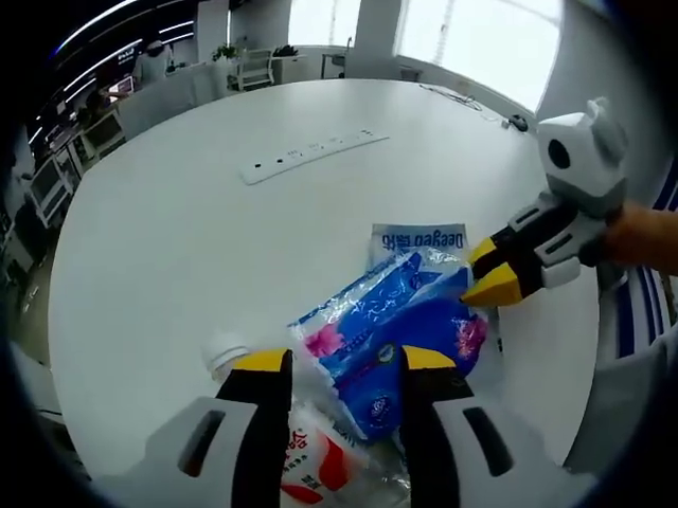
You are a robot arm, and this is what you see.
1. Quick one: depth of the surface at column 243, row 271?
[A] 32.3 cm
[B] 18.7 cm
B
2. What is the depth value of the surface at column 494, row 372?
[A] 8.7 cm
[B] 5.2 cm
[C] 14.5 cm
C
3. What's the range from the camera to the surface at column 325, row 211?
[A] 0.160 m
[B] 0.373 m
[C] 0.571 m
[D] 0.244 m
D
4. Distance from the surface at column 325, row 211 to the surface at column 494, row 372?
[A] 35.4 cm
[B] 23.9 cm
B
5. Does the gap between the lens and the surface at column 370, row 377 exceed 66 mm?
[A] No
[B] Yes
B
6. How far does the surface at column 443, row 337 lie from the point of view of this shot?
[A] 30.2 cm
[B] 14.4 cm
B
